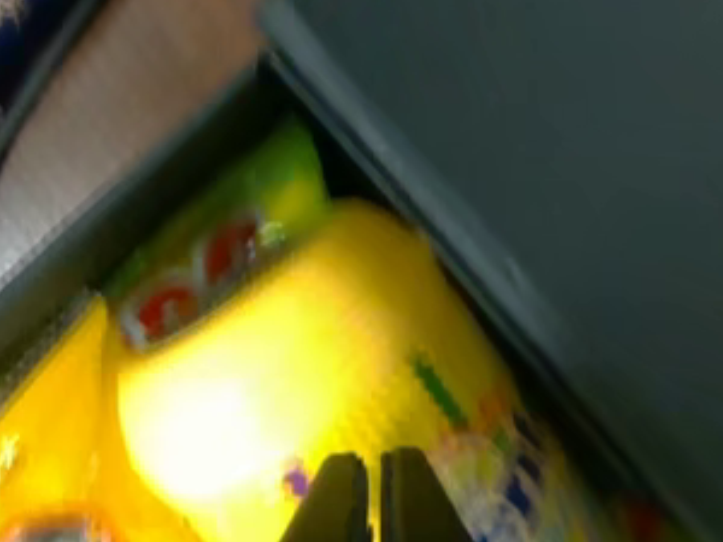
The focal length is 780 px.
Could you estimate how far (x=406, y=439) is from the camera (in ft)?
0.36

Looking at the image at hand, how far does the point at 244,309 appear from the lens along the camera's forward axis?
113 mm

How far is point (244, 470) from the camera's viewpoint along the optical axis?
0.369 ft

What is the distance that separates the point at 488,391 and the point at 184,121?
10.7 centimetres

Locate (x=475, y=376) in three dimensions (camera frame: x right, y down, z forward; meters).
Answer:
(0.017, 0.015, 0.116)

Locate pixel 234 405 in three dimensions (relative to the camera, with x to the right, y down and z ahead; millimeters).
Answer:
(-18, 19, 112)

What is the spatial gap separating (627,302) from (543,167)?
22mm

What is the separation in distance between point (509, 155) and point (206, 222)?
0.06 meters

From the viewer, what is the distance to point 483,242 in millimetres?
104

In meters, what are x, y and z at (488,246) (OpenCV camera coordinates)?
(0.017, -0.003, 0.104)

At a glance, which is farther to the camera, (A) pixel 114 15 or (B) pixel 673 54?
(A) pixel 114 15

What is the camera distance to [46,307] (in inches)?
5.32

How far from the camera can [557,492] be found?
120mm

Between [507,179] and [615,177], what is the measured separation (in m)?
0.02

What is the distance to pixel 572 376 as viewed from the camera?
104 mm

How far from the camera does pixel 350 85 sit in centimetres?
10.2

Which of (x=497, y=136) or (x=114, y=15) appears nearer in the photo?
(x=497, y=136)

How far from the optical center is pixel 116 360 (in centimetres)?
13.1

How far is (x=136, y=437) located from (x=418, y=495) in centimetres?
5.9

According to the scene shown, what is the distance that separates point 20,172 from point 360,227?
0.11 metres

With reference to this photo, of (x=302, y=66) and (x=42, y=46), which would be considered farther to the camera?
(x=42, y=46)
